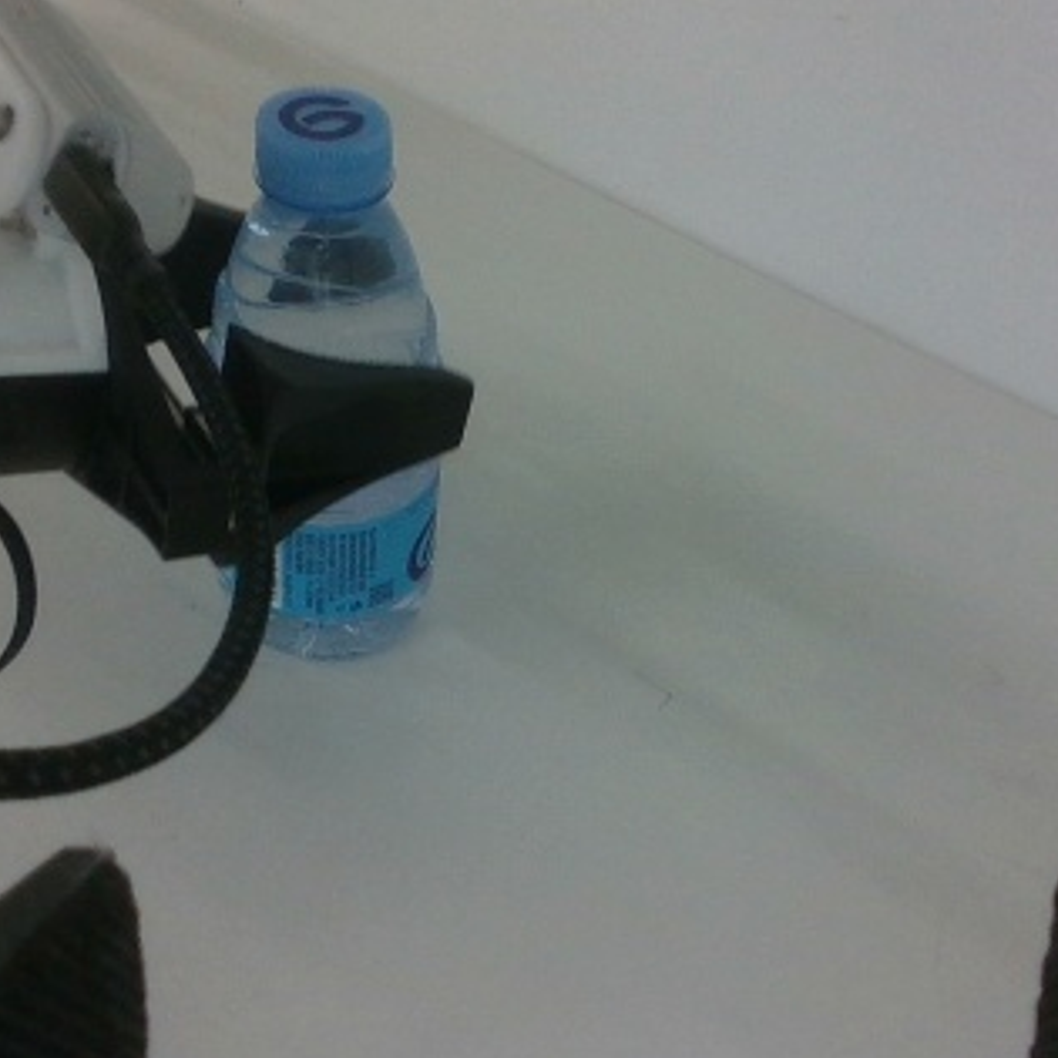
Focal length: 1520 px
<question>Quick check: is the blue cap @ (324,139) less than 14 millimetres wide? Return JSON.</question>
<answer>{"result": false}</answer>
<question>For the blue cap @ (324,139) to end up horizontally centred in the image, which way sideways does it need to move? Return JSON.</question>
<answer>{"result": "right"}</answer>
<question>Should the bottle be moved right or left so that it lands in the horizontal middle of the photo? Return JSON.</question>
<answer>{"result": "right"}</answer>
